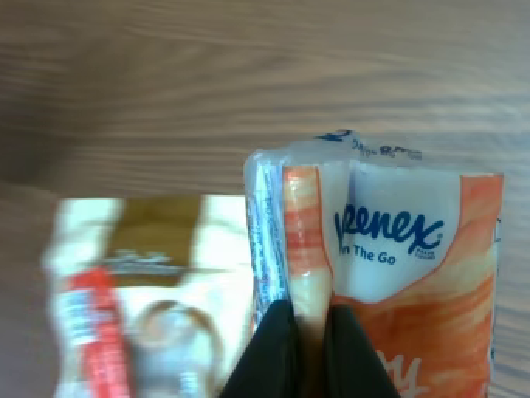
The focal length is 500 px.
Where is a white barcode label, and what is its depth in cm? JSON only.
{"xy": [76, 299], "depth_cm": 30.5}
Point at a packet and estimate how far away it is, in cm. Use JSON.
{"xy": [375, 223], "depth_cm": 9.4}
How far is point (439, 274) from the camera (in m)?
0.10
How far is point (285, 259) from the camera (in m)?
0.09
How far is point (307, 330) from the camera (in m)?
0.09
